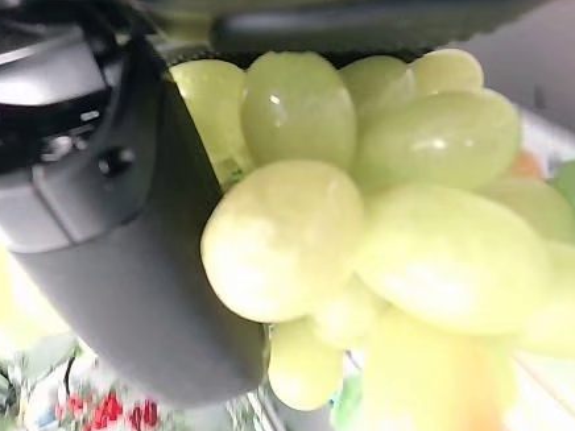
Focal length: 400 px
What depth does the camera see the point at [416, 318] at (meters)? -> around 0.078 meters
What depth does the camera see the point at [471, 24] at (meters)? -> around 0.067 meters
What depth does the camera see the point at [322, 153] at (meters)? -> around 0.079 meters
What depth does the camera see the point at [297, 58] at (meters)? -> around 0.074 meters
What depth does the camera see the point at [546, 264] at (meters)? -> around 0.079 meters
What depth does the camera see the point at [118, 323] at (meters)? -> around 0.077 meters
